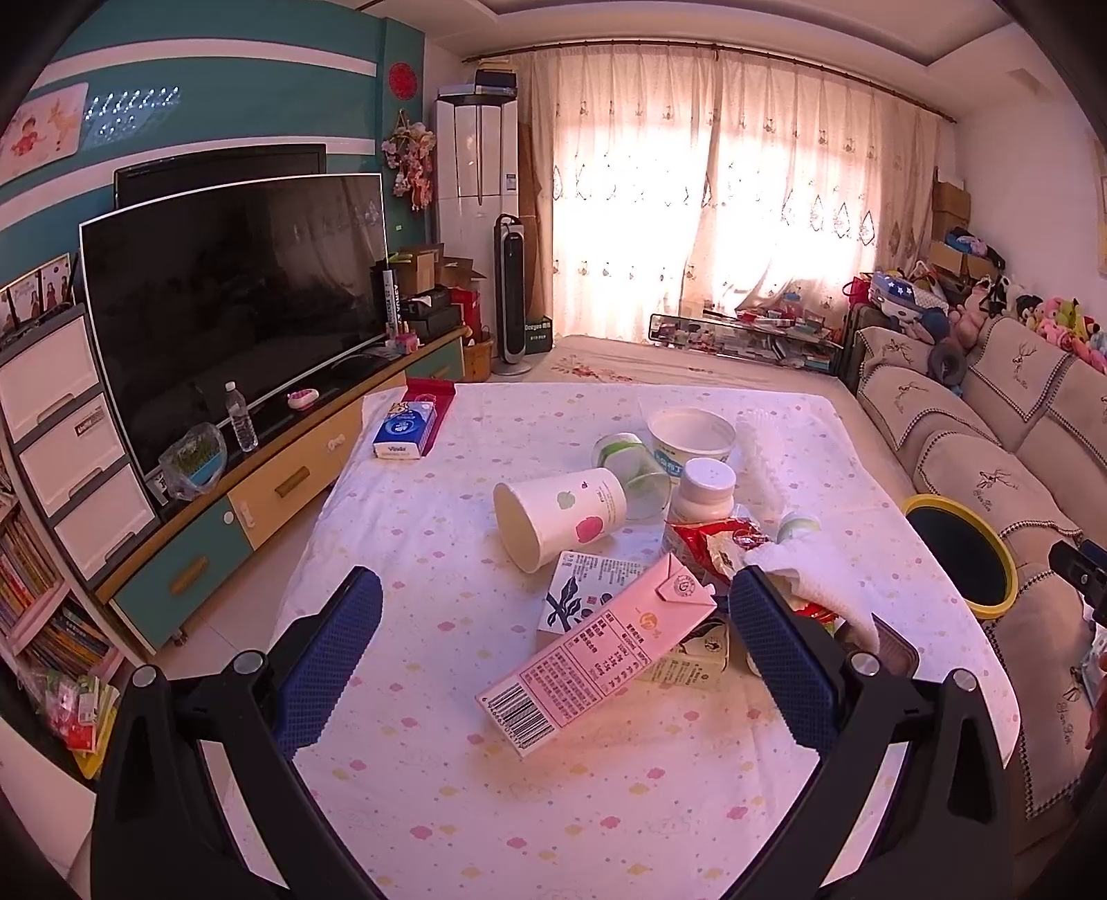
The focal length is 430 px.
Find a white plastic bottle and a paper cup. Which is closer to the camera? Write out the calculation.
White plastic bottle: at (236, 404), depth ≈ 105.6 cm
Paper cup: at (544, 517), depth ≈ 28.4 cm
Comparison: 28.4 < 105.6
Closer: paper cup
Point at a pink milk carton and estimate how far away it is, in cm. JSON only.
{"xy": [571, 676], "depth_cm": 17.7}
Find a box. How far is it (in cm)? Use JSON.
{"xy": [405, 429], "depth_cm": 44.3}
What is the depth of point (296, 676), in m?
0.062
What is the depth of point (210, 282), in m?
1.015
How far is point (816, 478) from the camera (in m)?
0.412
